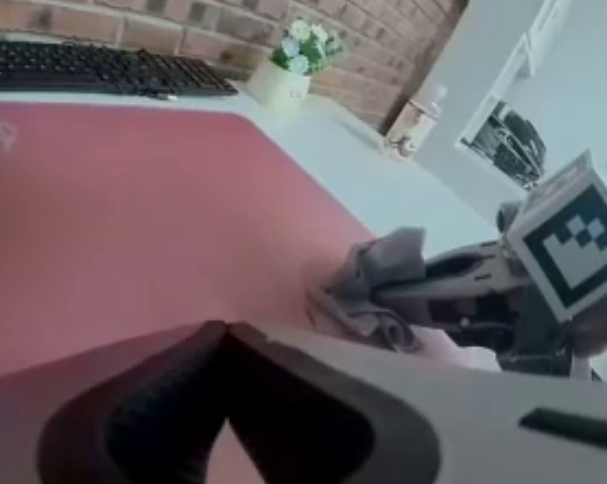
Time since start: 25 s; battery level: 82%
Camera-wise, the black keyboard at [75, 66] or pixel [118, 18], which is closer?
the black keyboard at [75, 66]
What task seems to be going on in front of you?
A gripper seems to be wiping the pink surface of the table with a grey cloth.
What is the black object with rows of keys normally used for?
Typing on a computer
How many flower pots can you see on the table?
There is one flower pot.
Am I right that pixel [188, 186] is closer to the camera than pixel [29, 230], or not? Return a boolean.
false
How far is the spot at [383, 277] from where the picture was taken, in metres? Round it.
about 0.28 metres
Need depth of pixel [326, 284] from the camera. I need it in metres. Round it.
about 0.28 metres
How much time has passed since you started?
25 seconds
